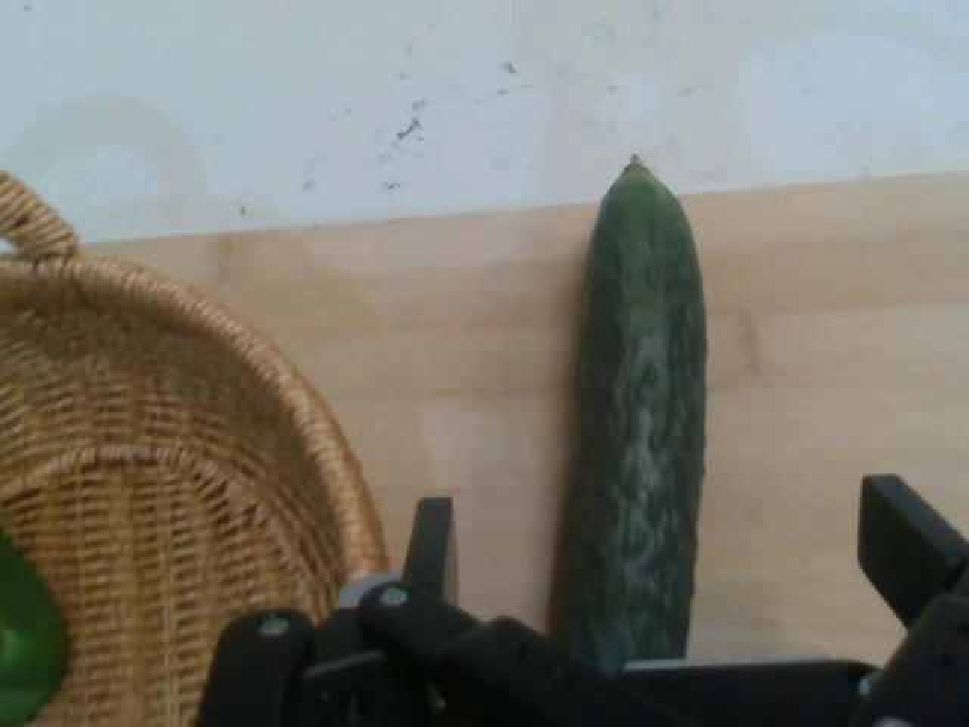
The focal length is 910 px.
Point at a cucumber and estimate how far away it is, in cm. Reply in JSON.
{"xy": [642, 426], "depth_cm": 25.5}
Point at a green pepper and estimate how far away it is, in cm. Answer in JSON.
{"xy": [23, 642], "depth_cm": 27.7}
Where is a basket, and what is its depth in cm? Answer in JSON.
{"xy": [182, 453], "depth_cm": 31.9}
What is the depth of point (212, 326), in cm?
25.2
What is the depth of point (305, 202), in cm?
37.5
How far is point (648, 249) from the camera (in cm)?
27.8
